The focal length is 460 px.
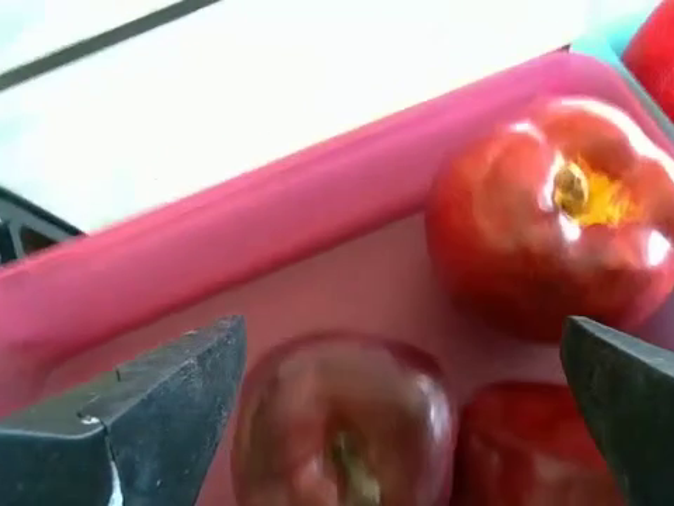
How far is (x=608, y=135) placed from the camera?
114 mm

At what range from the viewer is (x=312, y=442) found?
10.9 cm

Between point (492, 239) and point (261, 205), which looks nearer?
point (492, 239)

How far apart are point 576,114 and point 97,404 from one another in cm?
12.6

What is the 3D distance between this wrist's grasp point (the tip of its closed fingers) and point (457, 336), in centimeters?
6.9

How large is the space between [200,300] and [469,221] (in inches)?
4.77

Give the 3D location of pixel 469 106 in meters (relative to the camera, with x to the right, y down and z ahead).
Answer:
(0.044, -0.048, 0.148)

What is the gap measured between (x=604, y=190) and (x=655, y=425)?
0.208 feet

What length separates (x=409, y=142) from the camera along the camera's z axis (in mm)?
155

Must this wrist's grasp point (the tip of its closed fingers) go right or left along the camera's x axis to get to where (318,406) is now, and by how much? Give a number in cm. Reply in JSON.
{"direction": "left", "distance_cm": 2.1}

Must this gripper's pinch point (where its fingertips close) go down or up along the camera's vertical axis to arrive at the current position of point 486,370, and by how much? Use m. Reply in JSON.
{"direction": "down", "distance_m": 0.022}

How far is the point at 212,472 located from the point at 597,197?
0.157m

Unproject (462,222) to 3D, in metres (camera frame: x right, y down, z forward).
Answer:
(0.034, -0.008, 0.121)

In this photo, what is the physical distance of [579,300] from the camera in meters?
0.110

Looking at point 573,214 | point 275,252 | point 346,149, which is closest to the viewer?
point 573,214

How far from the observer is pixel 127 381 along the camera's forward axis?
0.073 metres

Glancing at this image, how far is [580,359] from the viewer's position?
0.315 ft

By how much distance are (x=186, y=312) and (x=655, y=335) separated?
0.170m

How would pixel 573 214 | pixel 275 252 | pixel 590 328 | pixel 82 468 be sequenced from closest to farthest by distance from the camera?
pixel 82 468, pixel 590 328, pixel 573 214, pixel 275 252

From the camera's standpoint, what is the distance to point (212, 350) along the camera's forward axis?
8.8cm

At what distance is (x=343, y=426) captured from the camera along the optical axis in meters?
0.110

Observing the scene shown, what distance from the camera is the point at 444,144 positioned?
15.9 centimetres

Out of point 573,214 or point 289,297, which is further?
point 289,297

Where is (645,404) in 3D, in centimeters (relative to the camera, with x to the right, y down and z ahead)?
(5.4, 2.6, 7.6)

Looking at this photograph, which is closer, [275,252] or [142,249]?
[142,249]

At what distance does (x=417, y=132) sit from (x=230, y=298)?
0.101 meters

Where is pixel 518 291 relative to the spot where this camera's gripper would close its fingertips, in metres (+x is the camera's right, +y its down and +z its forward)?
(0.031, -0.010, 0.007)
